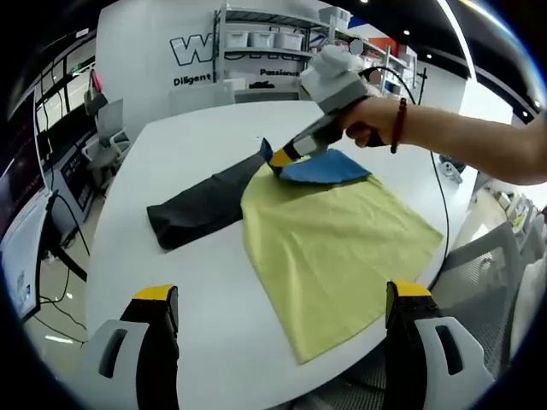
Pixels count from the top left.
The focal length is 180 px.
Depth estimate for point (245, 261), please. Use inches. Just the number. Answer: 9.4
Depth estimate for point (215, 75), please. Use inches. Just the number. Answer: 76.8
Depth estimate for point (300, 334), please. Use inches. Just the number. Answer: 6.6
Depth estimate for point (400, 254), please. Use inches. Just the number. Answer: 9.8
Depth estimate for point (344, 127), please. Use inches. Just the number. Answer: 9.4
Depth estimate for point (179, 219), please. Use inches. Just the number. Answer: 10.7
